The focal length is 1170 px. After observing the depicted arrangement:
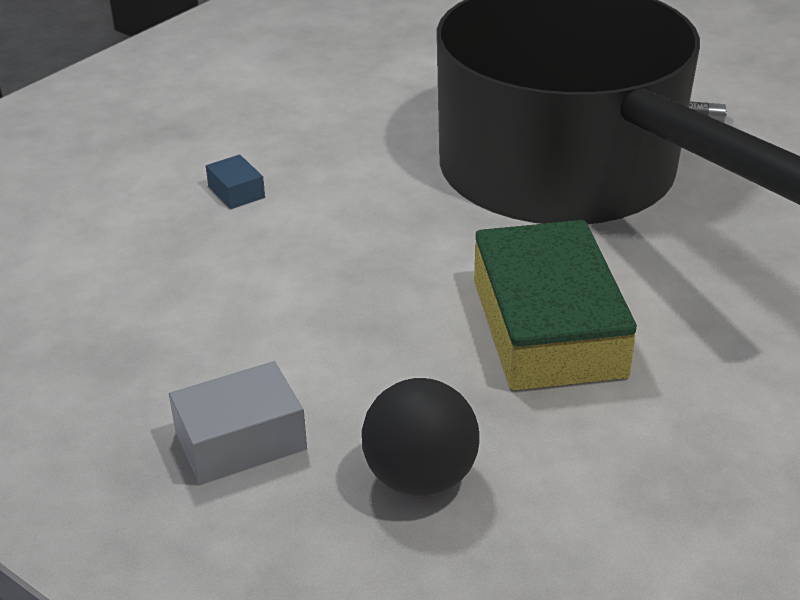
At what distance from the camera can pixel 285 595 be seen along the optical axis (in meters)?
0.525

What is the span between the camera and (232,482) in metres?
0.580

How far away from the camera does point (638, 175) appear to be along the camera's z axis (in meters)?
0.745

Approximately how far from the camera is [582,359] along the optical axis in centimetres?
62.2

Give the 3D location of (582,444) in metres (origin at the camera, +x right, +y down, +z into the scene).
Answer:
(0.093, 0.074, 0.598)

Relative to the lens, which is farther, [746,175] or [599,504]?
[746,175]

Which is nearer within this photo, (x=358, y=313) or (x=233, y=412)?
(x=233, y=412)

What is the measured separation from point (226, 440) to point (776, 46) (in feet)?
2.021

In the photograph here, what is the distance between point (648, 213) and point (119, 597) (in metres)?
0.420

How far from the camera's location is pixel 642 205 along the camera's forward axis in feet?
2.509

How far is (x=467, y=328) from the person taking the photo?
0.673 metres

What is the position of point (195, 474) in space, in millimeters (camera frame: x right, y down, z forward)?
(-101, 86, 581)

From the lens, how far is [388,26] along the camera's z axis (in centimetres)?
99.8

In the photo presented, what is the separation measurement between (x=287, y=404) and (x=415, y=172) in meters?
0.274

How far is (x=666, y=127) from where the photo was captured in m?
0.666

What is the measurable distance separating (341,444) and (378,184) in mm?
250

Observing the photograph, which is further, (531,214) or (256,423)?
(531,214)
